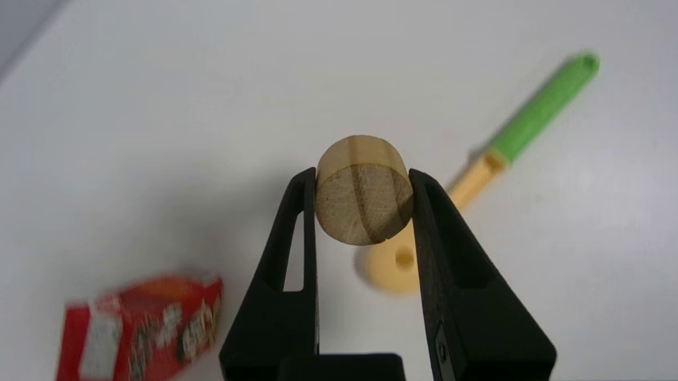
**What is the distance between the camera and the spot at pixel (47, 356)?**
roughly 0.251 m

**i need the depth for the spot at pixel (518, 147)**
roughly 0.198 m

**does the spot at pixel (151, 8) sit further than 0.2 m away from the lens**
yes

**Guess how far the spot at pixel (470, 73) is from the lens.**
roughly 0.212 m

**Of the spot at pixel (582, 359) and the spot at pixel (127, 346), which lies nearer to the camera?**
the spot at pixel (127, 346)

